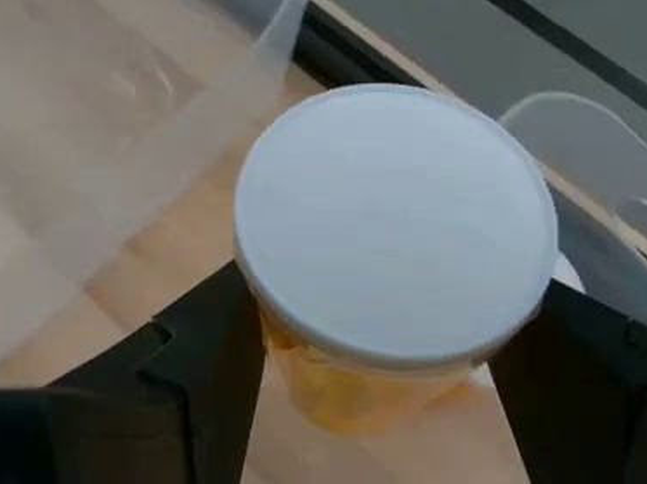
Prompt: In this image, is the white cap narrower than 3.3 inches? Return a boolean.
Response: True

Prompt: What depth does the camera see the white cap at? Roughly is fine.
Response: 3 inches.

